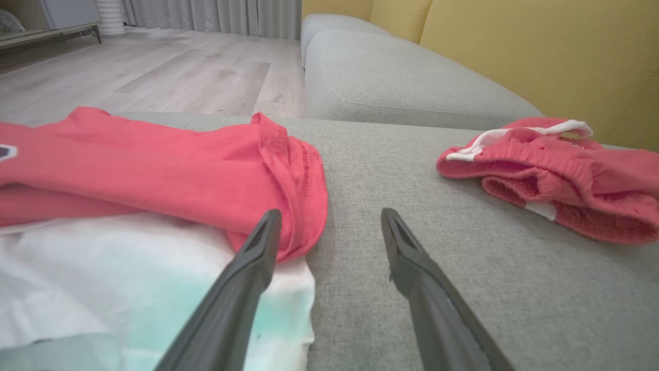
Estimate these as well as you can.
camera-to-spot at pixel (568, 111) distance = 59 cm
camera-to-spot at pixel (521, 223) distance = 17 cm
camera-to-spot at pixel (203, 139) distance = 20 cm
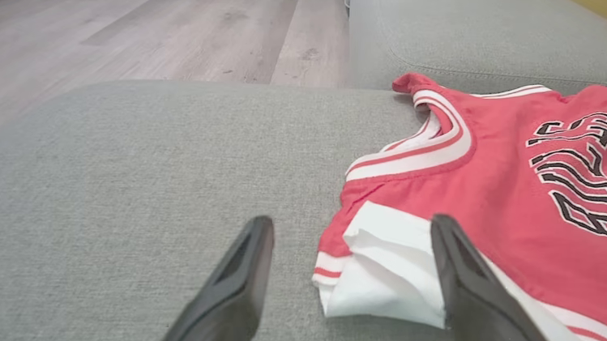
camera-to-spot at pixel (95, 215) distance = 24 cm
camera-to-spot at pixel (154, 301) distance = 19 cm
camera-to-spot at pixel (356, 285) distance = 16 cm
